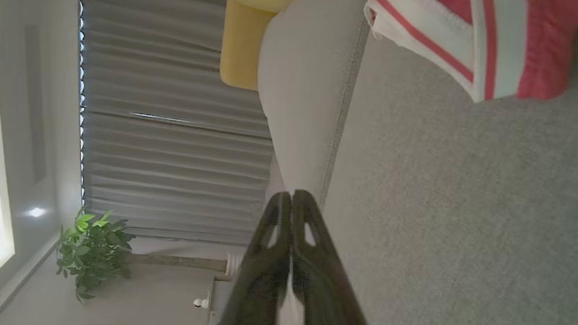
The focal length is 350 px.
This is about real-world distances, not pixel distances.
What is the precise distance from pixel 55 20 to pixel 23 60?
52.1 centimetres

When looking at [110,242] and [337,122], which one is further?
[110,242]

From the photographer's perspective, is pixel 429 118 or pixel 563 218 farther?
pixel 429 118

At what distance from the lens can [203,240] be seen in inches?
167.15

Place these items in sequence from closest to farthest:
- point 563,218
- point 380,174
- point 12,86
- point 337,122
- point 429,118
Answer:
point 563,218, point 429,118, point 380,174, point 337,122, point 12,86

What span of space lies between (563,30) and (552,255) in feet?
0.276

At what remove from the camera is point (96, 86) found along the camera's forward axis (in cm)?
351.4

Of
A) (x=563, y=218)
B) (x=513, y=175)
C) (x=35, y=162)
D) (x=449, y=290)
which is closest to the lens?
(x=563, y=218)

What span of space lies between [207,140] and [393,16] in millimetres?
3773

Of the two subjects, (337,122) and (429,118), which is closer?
(429,118)

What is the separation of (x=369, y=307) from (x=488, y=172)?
14.4 centimetres

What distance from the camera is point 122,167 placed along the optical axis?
3.824 metres

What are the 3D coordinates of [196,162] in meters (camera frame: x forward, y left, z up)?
(3.895, 1.033, -0.007)

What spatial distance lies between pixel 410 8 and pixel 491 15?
0.034 m

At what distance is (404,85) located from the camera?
26.6 cm

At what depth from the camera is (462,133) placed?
0.192 m

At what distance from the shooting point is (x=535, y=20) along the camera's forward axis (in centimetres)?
12.7

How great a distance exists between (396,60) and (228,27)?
8.425ft

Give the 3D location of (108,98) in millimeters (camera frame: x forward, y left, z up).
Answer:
(3563, 1837, 643)

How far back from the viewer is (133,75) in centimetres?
351.4

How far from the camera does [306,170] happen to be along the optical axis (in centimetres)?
67.6

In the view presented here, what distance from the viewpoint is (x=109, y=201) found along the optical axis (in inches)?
155.26

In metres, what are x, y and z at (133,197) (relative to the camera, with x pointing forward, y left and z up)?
(3.955, 1.764, -0.401)
